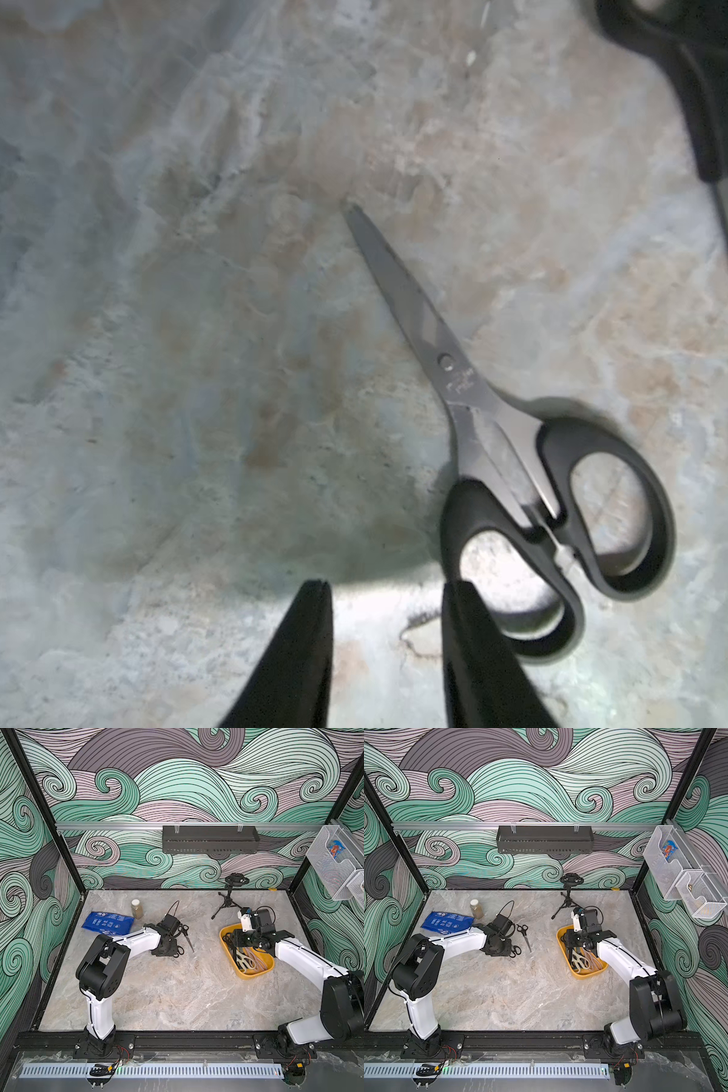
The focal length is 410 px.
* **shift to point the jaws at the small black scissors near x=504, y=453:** right 3.1 cm, up 2.2 cm
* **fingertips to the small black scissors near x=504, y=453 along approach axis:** 2.4 cm
